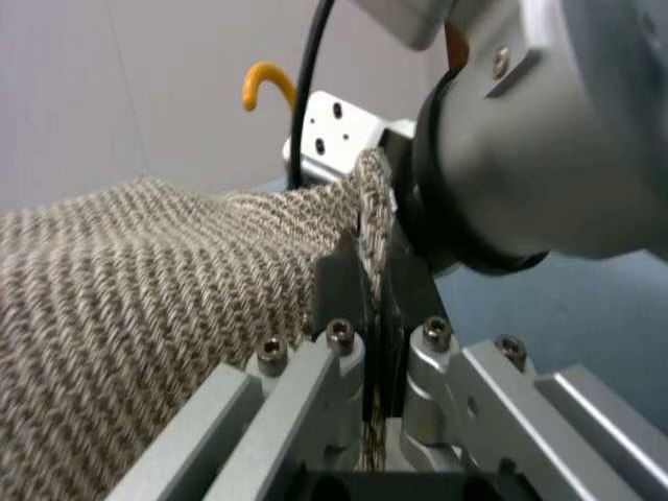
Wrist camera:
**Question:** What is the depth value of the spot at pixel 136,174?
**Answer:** The spot at pixel 136,174 is at a depth of 68.8cm.

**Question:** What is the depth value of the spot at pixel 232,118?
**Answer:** The spot at pixel 232,118 is at a depth of 73.8cm.

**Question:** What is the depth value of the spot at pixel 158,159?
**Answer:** The spot at pixel 158,159 is at a depth of 69.5cm.

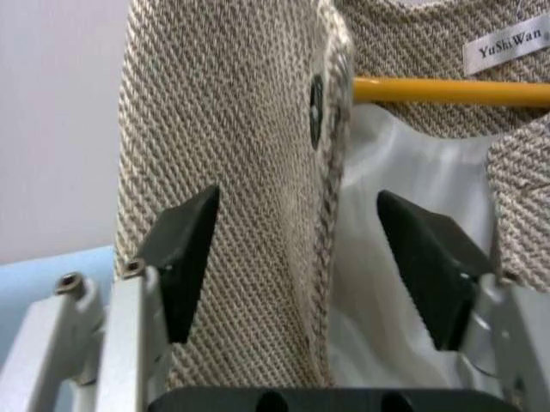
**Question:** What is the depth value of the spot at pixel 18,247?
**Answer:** The spot at pixel 18,247 is at a depth of 58.4cm.

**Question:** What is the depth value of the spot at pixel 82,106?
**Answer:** The spot at pixel 82,106 is at a depth of 57.9cm.

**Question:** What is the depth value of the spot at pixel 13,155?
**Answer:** The spot at pixel 13,155 is at a depth of 55.9cm.

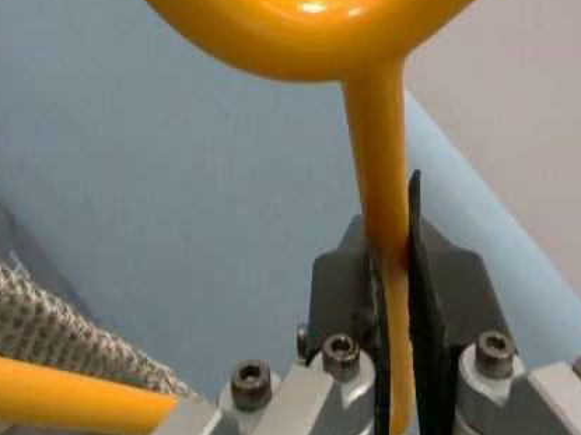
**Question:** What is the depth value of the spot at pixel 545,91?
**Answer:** The spot at pixel 545,91 is at a depth of 52.5cm.

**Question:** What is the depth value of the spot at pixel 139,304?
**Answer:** The spot at pixel 139,304 is at a depth of 57.3cm.

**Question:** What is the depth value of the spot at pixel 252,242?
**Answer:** The spot at pixel 252,242 is at a depth of 52.6cm.

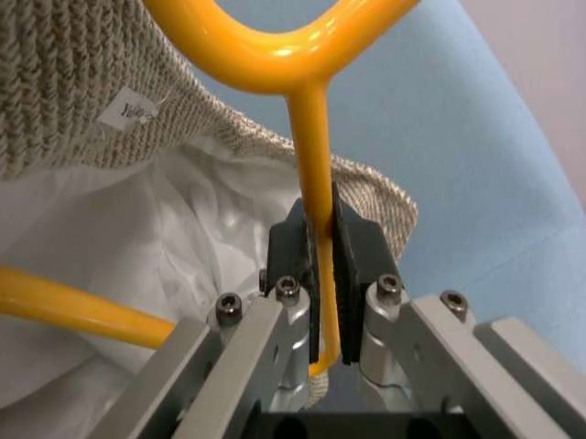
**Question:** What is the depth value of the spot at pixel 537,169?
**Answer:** The spot at pixel 537,169 is at a depth of 43.8cm.

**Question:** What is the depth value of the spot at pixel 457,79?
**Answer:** The spot at pixel 457,79 is at a depth of 42.5cm.

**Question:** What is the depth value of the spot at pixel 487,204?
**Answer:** The spot at pixel 487,204 is at a depth of 46.3cm.

